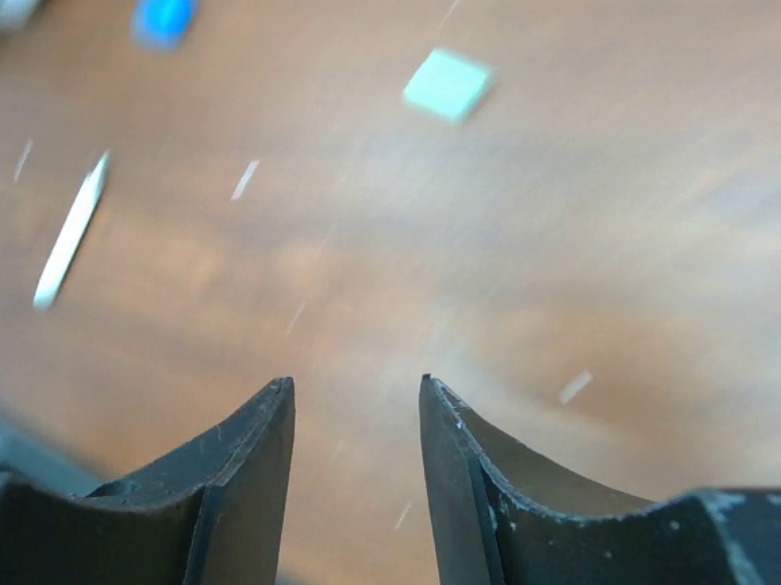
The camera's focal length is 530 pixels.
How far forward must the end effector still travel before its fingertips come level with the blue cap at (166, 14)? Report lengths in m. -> Still 0.264 m.
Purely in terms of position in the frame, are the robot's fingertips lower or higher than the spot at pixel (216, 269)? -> In the frame, the robot's fingertips appear lower than the spot at pixel (216, 269).
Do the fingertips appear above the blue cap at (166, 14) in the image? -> No.
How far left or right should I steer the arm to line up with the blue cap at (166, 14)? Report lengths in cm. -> That's 11.5 cm to the left.
